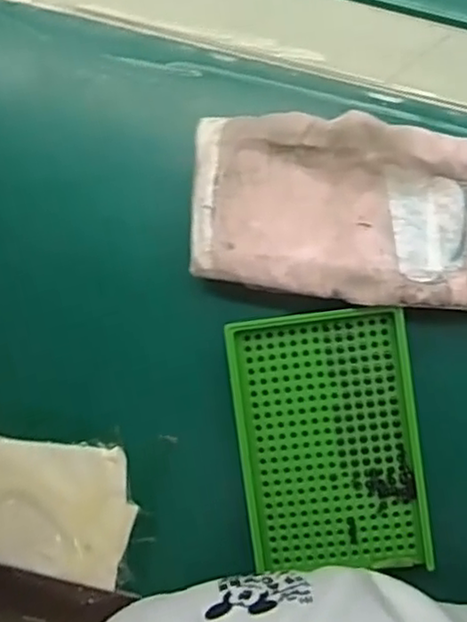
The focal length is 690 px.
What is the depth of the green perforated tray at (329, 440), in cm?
35.9
